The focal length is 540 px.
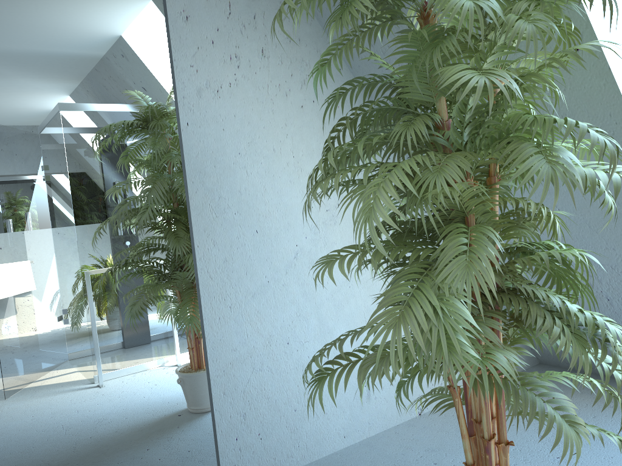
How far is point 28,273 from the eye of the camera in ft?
6.03

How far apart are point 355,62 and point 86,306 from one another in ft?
5.28

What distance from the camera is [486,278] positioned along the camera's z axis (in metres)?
1.19

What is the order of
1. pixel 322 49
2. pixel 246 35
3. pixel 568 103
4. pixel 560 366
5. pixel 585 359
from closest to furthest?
pixel 585 359, pixel 568 103, pixel 246 35, pixel 322 49, pixel 560 366

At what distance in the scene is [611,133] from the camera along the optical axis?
2006 millimetres

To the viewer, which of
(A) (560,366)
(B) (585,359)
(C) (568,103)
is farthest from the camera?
(A) (560,366)

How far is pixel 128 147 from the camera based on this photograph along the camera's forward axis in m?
2.03

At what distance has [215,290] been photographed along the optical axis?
2.21 meters

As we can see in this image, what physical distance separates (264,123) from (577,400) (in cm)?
216

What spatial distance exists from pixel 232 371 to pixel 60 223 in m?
0.89

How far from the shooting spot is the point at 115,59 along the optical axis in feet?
6.61

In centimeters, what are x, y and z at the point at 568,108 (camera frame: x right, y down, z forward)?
(98, -47, 204)

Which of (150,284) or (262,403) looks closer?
(150,284)

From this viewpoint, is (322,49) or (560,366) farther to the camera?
(560,366)

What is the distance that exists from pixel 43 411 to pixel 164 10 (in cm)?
155

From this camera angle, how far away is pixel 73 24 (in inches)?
76.0

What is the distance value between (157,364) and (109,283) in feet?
1.20

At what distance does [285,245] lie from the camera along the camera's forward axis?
2401mm

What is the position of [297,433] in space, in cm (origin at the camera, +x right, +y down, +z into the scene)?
(-6, 90, 242)

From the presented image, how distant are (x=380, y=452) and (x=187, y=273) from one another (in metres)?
1.22

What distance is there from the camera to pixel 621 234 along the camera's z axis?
7.60 ft

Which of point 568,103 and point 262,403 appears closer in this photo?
point 568,103

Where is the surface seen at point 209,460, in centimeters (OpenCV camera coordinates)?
(-41, 93, 220)
